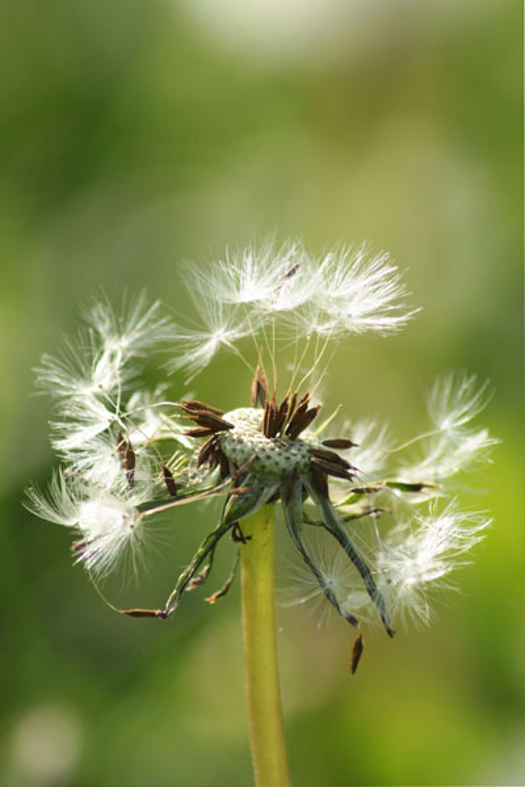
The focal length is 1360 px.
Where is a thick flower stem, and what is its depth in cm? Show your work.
Position in the image: (263, 649)
Edges: (257, 513), (268, 786)
Size in pixels = √((268 − 257)² + (786 − 513)²) = 273 px
Physical size ≈ 2.4 cm
Distance from the camera = focal length × physical size / size in pixels = 1360 × 2.4 / 273 = 12.0 cm
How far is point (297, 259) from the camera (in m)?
0.135
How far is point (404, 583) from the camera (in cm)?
12.9
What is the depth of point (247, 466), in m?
0.119
